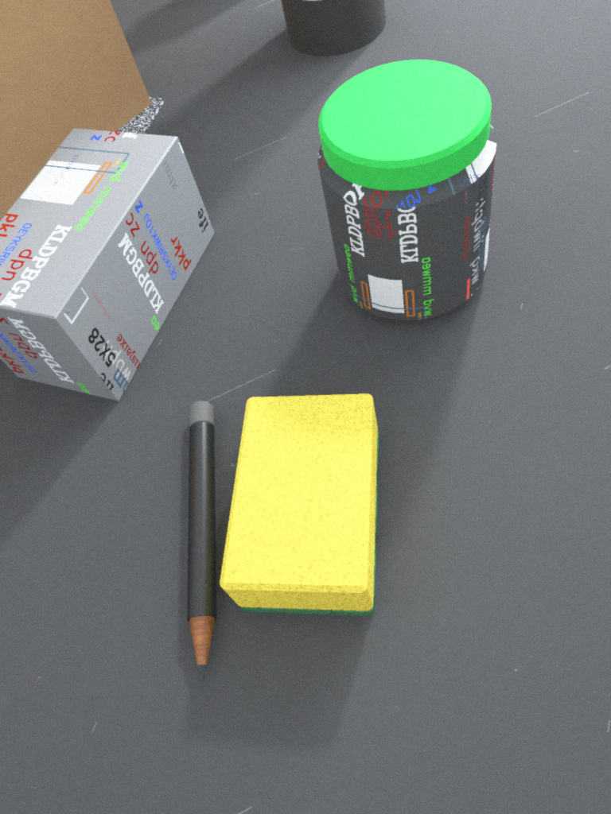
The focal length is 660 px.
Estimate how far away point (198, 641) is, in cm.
26.4
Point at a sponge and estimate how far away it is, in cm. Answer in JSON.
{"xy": [305, 506], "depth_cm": 26.0}
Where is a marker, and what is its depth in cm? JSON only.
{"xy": [201, 532], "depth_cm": 28.7}
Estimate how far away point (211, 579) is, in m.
0.277
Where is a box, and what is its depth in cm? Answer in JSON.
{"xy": [97, 258], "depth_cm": 31.0}
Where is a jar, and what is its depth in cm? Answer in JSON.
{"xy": [409, 186], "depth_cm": 27.0}
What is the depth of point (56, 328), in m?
0.300
